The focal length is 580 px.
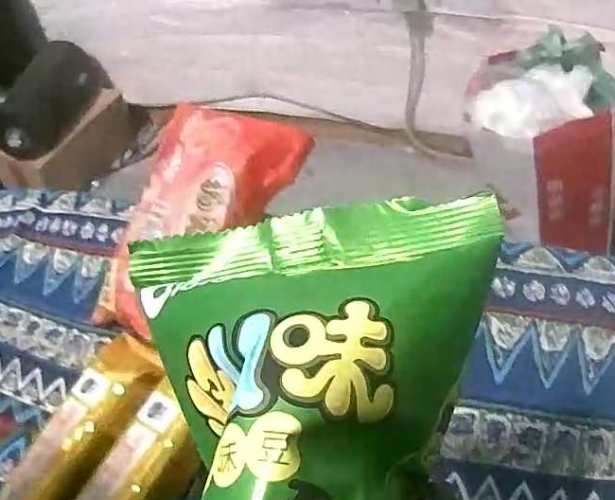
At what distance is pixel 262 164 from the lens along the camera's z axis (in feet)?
1.07

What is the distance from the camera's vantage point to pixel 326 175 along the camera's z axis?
933mm

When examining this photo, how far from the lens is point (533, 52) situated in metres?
0.64

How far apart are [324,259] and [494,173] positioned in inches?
23.61

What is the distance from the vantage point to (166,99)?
1070 mm

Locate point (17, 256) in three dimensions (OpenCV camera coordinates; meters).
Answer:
(-0.203, -0.002, 0.376)

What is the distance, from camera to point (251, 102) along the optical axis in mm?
1003

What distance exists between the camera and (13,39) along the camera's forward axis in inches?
37.79

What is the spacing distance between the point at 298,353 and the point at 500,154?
582 millimetres

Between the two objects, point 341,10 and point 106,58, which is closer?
point 341,10

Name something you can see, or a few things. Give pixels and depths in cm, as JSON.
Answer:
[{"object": "red-and-white bag", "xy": [564, 138], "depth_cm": 56.9}, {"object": "green bean snack bag", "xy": [317, 402], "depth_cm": 8.5}]

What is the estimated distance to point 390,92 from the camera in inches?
34.76

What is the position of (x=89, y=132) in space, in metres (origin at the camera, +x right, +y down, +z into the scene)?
(-0.392, -0.224, 0.998)

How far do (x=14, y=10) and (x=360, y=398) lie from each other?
3.705 ft

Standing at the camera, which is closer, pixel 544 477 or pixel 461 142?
pixel 544 477

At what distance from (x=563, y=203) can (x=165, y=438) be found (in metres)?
0.54

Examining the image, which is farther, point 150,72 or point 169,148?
point 150,72

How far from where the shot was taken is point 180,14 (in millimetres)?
900
